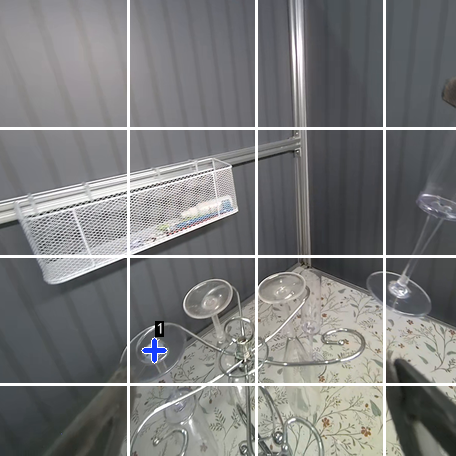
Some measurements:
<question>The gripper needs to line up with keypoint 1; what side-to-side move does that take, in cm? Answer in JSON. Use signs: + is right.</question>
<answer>{"right_cm": -11.6}</answer>
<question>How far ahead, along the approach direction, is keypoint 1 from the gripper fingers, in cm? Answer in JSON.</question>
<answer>{"answer_cm": 13.8}</answer>
